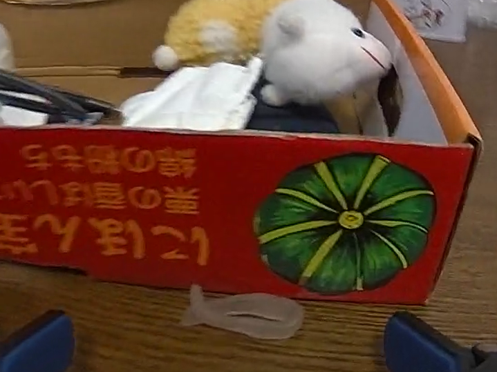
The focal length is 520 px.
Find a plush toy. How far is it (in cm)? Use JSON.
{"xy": [317, 50], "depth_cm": 22.6}
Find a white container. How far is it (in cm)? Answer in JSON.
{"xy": [432, 1], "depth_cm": 45.8}
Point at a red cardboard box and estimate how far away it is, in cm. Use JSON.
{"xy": [352, 215], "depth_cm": 16.0}
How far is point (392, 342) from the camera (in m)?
0.128
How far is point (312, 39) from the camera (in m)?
0.226
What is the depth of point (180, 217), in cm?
16.9
